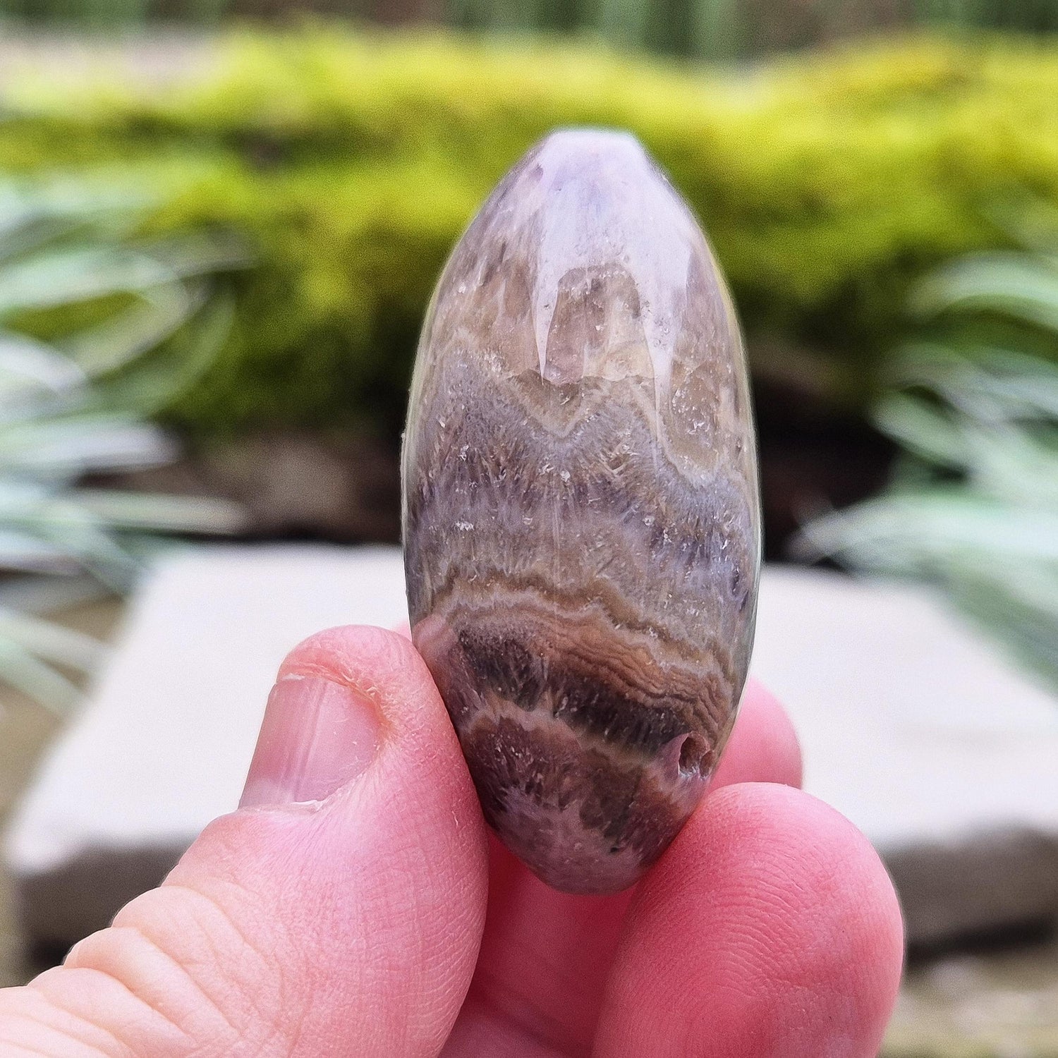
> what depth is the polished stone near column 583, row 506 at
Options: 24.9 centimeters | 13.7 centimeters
13.7 centimeters
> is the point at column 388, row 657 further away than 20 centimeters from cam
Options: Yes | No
No
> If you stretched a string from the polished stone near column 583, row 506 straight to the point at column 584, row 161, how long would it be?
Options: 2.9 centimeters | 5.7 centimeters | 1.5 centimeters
2.9 centimeters
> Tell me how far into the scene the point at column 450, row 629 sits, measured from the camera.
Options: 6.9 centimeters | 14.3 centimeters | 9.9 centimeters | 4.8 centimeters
14.3 centimeters
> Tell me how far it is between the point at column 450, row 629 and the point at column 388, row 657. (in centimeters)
0.6 centimeters
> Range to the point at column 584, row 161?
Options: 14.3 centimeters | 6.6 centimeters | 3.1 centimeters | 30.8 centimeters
14.3 centimeters
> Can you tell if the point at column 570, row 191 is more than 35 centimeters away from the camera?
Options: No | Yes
No
